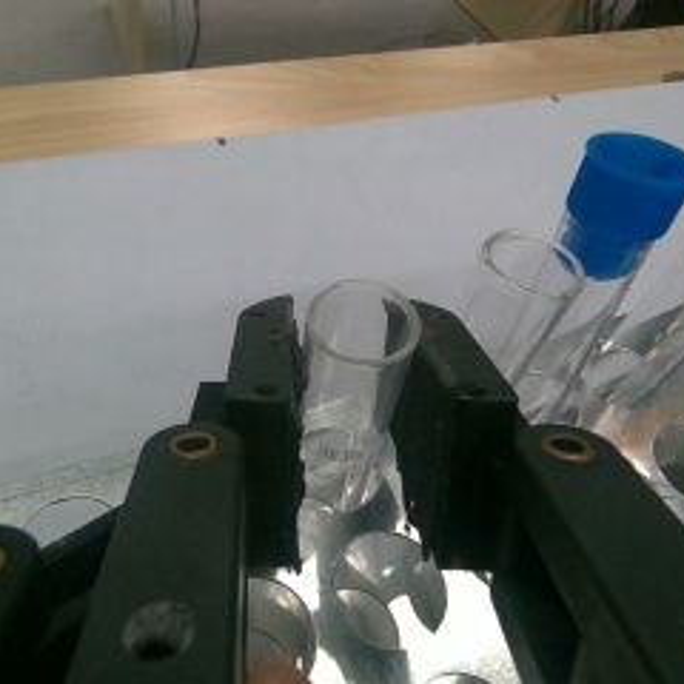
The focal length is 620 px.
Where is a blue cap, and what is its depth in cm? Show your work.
Pixel: (636, 175)
Edge pixels: (579, 260), (657, 140)
Size in the image = √((657 − 579)² + (260 − 140)²) = 143 px
Physical size ≈ 1.9 cm
Distance from the camera = focal length × physical size ÷ size in the image = 620 × 1.9 ÷ 143 = 8.2 cm
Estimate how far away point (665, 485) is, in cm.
10.2
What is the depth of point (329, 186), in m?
0.285
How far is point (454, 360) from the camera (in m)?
0.087
